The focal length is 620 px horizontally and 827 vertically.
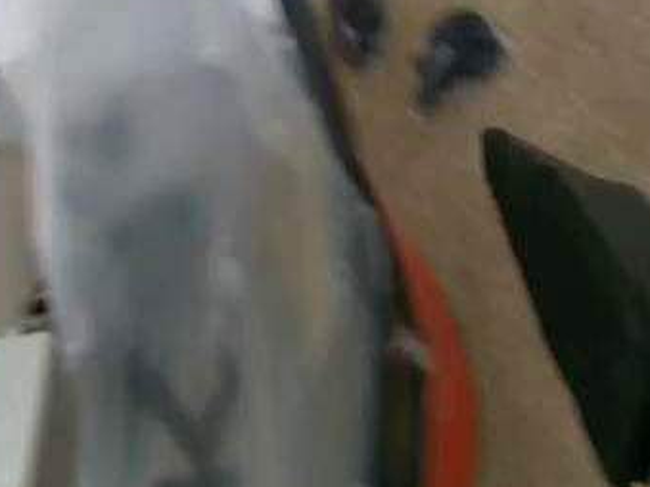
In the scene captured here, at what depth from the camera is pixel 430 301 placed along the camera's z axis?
0.38m

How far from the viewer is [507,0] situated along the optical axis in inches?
15.59

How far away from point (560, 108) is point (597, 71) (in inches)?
0.97

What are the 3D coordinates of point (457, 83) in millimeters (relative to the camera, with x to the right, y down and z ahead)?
(84, -77, 402)

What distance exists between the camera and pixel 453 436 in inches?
14.20

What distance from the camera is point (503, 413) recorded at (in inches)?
13.91

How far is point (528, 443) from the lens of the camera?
0.35m

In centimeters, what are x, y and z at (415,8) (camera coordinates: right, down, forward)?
(6.2, -12.1, 42.5)

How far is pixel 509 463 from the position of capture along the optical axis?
34.9 centimetres

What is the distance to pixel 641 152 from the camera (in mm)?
347

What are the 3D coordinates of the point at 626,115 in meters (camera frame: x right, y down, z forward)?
(0.166, -0.054, 0.354)

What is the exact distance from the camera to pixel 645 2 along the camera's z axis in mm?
358

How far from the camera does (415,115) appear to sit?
41.2 centimetres
